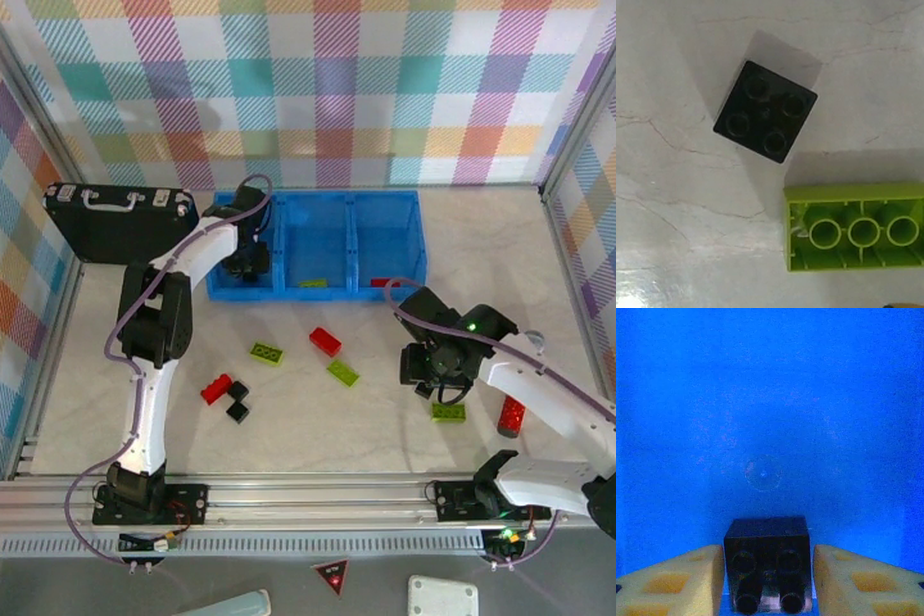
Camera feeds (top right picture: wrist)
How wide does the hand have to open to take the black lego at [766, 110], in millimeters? 32 mm
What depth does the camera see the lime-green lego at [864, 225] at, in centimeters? 20.8 cm
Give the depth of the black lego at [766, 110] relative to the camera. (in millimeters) 192 mm
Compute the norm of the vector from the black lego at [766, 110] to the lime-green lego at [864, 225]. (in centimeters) 6.6 cm
